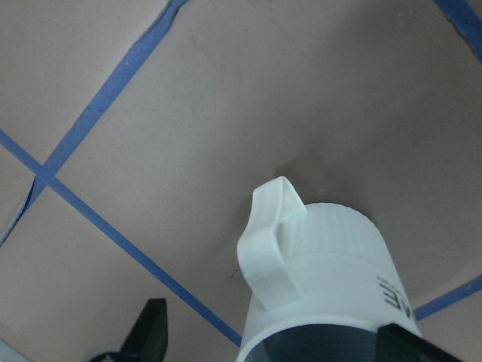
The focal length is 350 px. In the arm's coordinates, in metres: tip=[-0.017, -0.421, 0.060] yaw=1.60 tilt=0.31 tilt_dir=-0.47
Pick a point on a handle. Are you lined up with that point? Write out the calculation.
Handle: at (276, 201)
Where the gripper would land: (279, 229)
Gap right in the image ≈ 0.000 m
Gap up in the image ≈ 0.041 m
Image right, in the arm's axes = (cos(yaw), sin(yaw)) = (cos(1.60), sin(1.60)) = (-0.029, 1.000)
Image up, in the arm's axes = (-sin(yaw), cos(yaw)) = (-1.000, -0.029)
Move = gap right × image right + gap up × image up = 0.000 × (-0.029, 1.000) + 0.041 × (-1.000, -0.029) = (-0.041, -0.001) m
Goal = tip + move = (-0.017, -0.421) + (-0.041, -0.001) = (-0.058, -0.422) m
Distance to move = √((-0.041)² + (-0.001)²) = 0.041 m
Lined up (within 0.02 m)? 0.041 ≥ 0.02, so no
